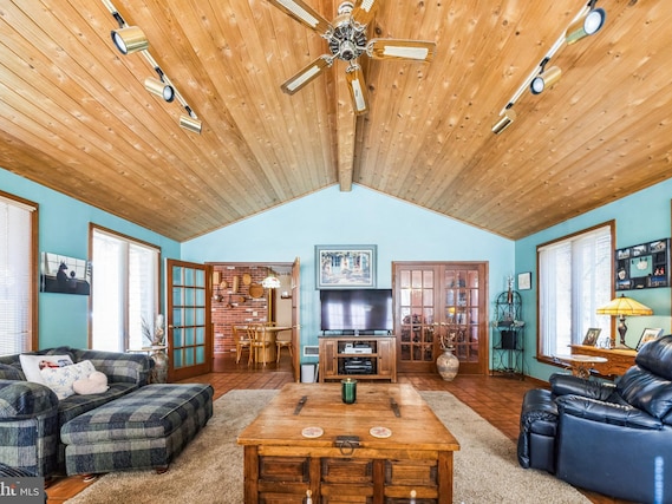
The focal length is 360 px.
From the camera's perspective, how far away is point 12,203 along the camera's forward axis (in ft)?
10.2

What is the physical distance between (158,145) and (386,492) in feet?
10.8

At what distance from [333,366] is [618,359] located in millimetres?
3512

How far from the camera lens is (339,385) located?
114 inches

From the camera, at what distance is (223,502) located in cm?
218

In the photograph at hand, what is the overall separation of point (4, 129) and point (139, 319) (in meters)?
3.16

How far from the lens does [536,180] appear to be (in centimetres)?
384

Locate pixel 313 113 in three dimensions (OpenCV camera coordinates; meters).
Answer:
(-0.23, -1.43, 3.70)

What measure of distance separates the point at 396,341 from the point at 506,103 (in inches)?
152

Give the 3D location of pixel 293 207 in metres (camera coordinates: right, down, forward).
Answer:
(-0.74, -0.78, 6.22)

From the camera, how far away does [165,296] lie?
5.48 meters

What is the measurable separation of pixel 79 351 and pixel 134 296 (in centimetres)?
171

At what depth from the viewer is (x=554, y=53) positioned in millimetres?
2147

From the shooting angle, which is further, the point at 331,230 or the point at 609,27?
the point at 331,230

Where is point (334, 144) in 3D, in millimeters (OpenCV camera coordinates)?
(-15, -1396, 4633)

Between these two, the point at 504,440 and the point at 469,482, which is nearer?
the point at 469,482

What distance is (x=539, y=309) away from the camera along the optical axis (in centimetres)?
522

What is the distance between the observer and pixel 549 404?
8.71ft

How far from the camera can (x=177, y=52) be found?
93.6 inches

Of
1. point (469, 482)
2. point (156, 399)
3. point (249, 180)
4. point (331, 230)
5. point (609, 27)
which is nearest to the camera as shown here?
point (609, 27)

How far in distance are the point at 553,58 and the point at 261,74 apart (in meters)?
2.05

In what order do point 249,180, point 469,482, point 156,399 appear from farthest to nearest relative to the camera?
point 249,180
point 156,399
point 469,482
